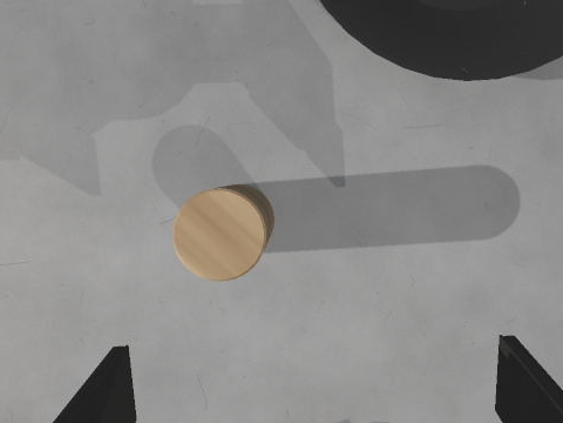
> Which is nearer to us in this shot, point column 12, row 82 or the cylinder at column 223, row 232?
cylinder at column 223, row 232
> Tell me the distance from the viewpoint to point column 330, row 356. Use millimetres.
254
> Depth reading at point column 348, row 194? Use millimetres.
247
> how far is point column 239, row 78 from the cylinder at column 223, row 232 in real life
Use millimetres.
91
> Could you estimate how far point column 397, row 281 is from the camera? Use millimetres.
250
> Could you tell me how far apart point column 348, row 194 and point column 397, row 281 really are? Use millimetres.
50
